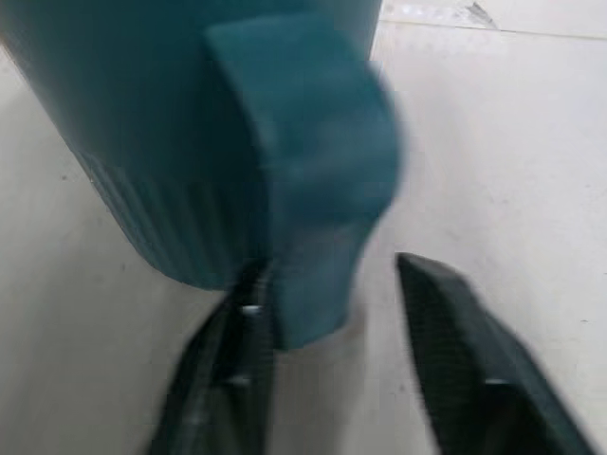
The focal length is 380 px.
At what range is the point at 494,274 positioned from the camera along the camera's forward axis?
4.76 inches

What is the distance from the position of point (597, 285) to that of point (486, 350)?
3.42 inches

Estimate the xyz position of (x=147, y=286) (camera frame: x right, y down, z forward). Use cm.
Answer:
(-4.4, 1.7, 10.9)

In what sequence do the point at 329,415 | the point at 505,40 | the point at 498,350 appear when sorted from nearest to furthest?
the point at 498,350, the point at 329,415, the point at 505,40

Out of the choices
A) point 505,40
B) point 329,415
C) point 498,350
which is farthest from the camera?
point 505,40

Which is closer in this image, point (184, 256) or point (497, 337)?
point (497, 337)

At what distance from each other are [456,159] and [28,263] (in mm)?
156

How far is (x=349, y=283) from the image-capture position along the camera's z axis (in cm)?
9.2

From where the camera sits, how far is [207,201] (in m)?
0.078

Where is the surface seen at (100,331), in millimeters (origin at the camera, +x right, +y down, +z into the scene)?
(-54, 28, 101)

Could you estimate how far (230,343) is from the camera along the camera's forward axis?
0.209 feet

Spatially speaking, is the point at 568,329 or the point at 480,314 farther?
the point at 568,329

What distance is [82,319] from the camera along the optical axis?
0.103 meters

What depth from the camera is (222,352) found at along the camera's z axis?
0.062 metres

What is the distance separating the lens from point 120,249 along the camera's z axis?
116 millimetres

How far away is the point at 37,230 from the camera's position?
0.118m

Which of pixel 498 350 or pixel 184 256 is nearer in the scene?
pixel 498 350

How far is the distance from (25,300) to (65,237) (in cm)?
2.2

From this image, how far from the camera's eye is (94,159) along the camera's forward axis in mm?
77

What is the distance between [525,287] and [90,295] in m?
0.133

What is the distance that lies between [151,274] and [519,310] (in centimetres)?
11.2

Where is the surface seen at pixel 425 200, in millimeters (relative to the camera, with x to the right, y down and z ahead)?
(47, -10, 138)

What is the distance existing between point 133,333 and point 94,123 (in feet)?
0.191
